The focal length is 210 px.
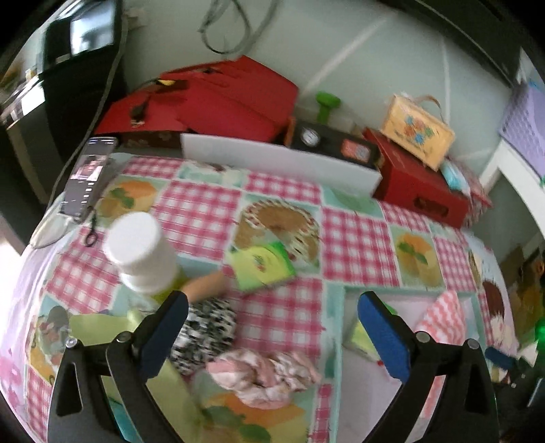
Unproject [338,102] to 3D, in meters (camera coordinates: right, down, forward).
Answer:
(0.189, -0.372, 0.486)

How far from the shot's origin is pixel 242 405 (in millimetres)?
148

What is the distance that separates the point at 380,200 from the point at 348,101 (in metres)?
0.337

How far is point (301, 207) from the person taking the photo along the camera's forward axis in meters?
0.313

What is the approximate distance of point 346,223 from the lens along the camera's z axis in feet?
1.013

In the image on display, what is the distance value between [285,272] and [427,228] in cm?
33.1

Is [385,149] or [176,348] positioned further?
[385,149]

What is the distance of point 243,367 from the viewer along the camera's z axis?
0.150 metres

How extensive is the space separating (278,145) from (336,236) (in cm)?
19.9

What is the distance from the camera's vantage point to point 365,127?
0.552 metres

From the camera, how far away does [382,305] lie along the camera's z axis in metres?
0.088

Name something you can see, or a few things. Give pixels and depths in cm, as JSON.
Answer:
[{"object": "white-capped bottle", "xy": [143, 252], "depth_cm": 12.7}, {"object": "leopard-print scrunchie", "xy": [204, 332], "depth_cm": 15.8}, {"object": "green tissue pack", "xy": [260, 268], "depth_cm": 22.1}, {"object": "pink floral scrunchie", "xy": [264, 375], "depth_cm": 15.1}, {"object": "desk", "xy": [201, 211], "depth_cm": 28.3}]

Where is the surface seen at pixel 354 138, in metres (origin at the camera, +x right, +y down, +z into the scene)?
(0.158, -0.182, 0.345)

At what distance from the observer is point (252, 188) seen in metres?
0.321

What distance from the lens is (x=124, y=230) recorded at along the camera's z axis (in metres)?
0.133

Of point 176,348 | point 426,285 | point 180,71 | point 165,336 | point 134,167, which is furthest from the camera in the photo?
point 180,71

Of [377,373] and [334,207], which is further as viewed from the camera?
[334,207]

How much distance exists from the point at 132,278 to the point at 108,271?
0.119 m
